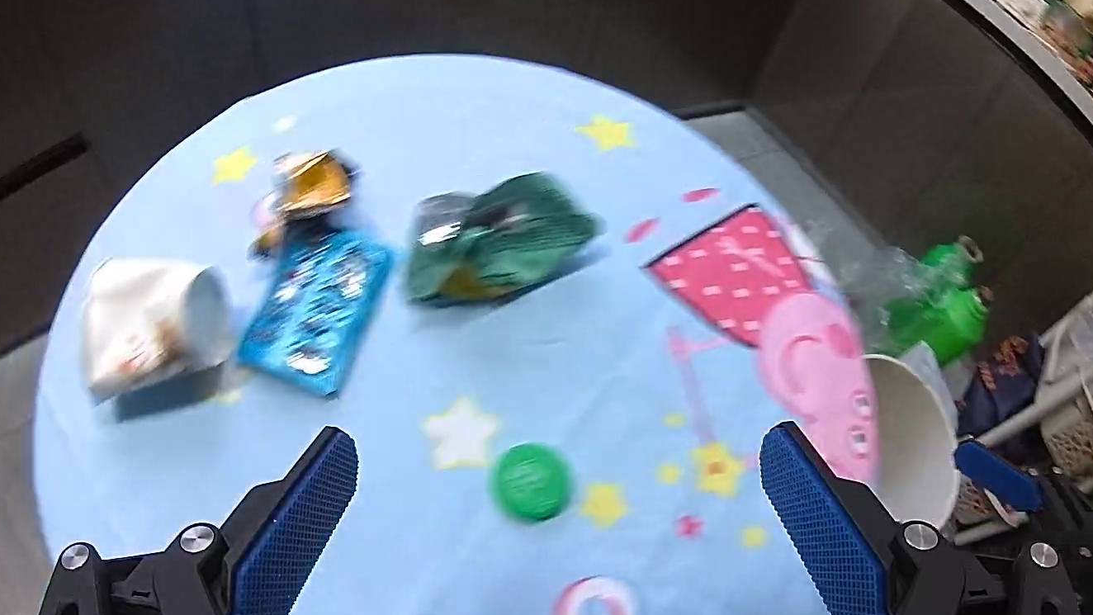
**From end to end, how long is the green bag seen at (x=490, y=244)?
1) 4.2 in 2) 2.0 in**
1

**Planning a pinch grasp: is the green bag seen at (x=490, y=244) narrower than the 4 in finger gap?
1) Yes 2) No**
1

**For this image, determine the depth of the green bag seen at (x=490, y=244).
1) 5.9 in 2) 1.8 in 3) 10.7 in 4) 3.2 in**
3

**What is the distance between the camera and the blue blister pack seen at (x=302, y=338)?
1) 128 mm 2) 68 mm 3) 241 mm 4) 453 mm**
3

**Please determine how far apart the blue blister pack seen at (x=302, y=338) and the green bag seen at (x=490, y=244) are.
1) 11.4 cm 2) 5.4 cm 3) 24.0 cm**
1

